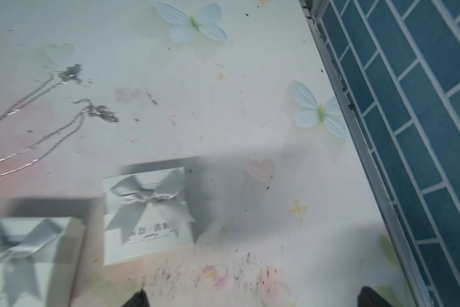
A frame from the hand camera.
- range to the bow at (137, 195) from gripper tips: 15 centimeters.
